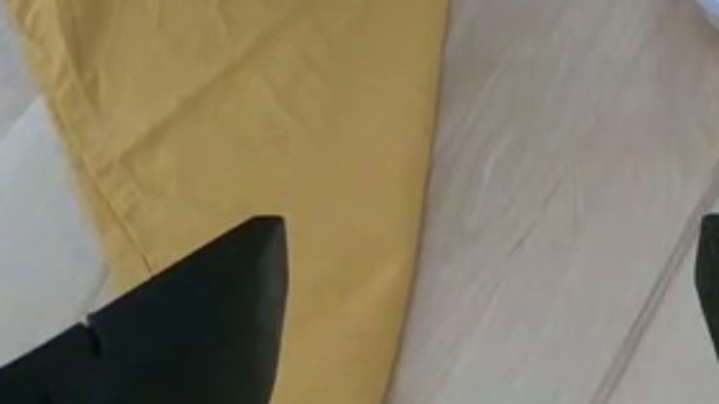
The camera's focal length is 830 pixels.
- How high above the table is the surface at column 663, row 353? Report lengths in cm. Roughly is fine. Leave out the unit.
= 0
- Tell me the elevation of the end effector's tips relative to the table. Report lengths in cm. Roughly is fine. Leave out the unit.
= 18
